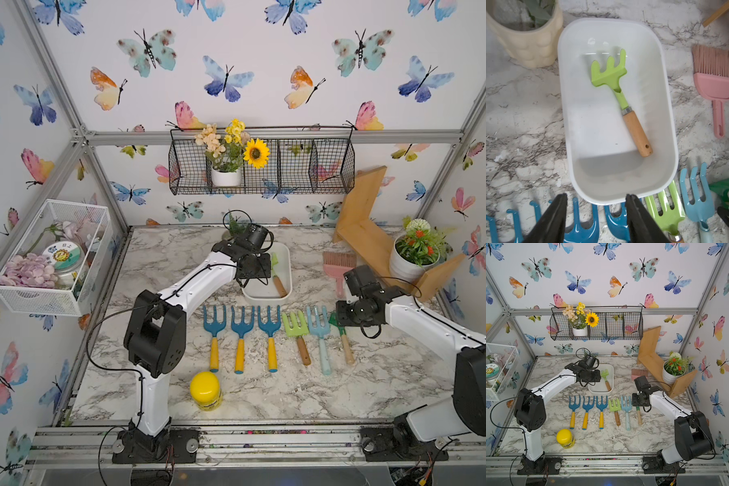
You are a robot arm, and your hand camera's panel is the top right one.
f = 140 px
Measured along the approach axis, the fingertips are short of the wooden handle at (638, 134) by 14.3 cm.
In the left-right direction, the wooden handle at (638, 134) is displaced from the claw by 7.4 cm right.
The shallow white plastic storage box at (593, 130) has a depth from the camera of 24.6 cm.
